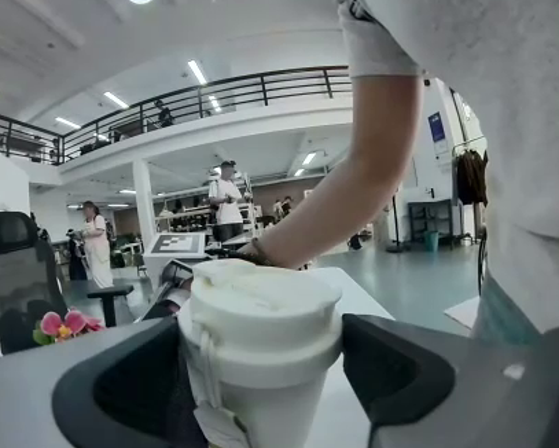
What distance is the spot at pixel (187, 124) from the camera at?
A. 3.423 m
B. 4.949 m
A
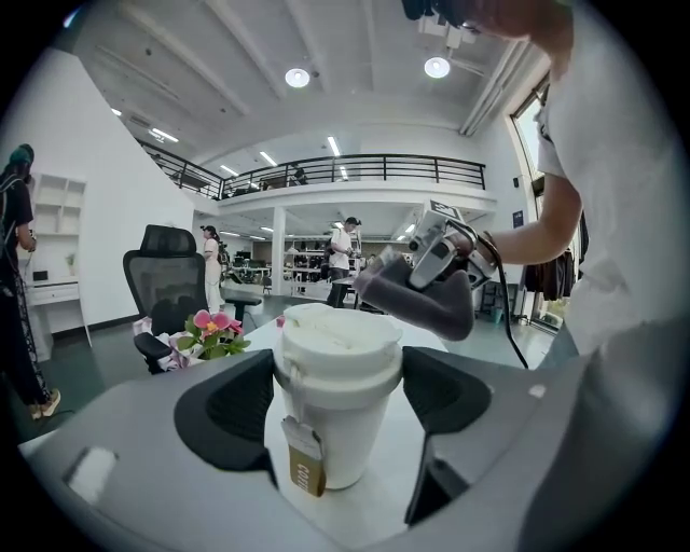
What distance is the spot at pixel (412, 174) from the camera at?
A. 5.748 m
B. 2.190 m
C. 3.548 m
C
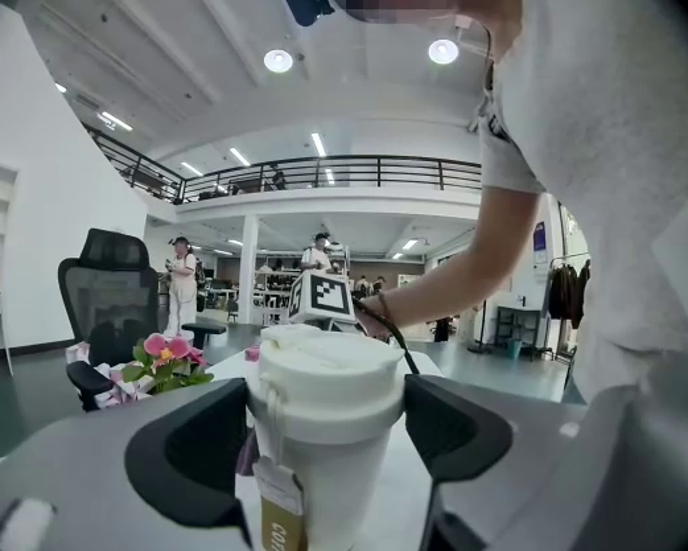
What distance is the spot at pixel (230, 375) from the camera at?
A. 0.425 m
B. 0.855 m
A
